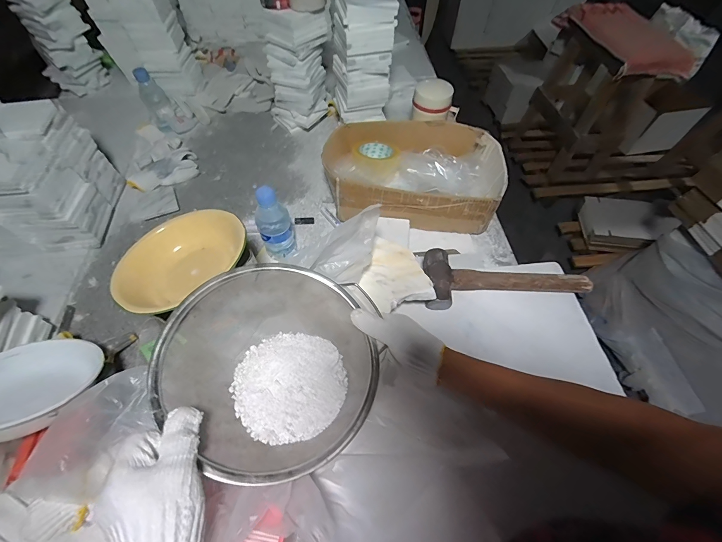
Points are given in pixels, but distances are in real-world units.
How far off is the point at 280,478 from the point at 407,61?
4.187 feet

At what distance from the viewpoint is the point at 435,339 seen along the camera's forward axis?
15.93 inches

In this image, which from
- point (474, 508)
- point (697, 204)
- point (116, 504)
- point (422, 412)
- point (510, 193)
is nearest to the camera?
point (116, 504)

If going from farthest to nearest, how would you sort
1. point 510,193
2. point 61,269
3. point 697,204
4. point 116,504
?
point 510,193 → point 697,204 → point 61,269 → point 116,504

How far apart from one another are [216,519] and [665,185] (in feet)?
7.875

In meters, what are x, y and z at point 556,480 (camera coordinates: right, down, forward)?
(0.230, 0.246, 0.380)

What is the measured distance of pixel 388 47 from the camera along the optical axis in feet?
2.162

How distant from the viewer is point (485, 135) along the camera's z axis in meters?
0.709

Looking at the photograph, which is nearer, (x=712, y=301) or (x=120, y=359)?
(x=120, y=359)

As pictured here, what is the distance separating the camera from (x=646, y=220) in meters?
1.476

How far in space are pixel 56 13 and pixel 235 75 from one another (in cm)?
43.1

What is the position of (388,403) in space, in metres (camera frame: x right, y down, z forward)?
(0.040, 0.193, 0.472)

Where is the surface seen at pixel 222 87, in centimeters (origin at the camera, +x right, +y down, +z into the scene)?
(-40.4, -53.5, 94.4)

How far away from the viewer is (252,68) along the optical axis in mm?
997

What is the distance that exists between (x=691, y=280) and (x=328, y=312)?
49.39 inches

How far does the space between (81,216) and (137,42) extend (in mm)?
503

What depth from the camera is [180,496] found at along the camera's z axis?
25.5 centimetres

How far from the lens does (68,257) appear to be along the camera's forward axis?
644mm

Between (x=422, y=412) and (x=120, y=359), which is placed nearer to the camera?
(x=422, y=412)

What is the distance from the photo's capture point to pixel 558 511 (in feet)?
1.202

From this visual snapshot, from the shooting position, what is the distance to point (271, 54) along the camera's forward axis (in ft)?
2.493

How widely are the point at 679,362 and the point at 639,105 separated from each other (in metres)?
1.293

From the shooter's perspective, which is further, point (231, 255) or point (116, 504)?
point (231, 255)
